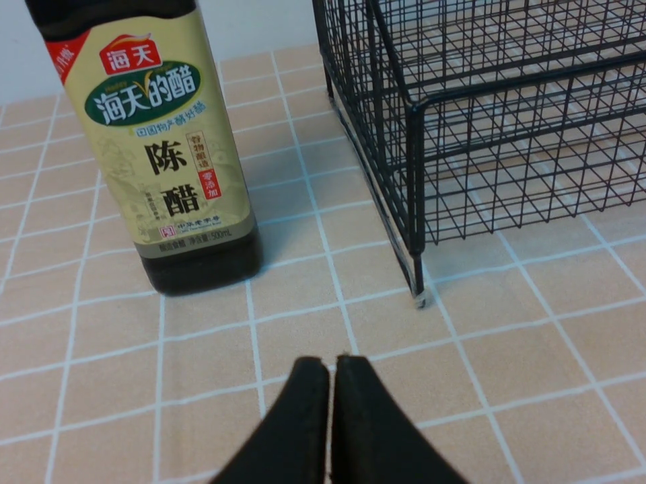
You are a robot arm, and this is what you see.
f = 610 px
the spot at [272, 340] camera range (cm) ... 30.9
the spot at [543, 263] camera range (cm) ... 32.7
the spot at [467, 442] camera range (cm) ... 25.5
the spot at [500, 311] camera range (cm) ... 30.5
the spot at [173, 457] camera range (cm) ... 26.6
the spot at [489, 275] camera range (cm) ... 32.4
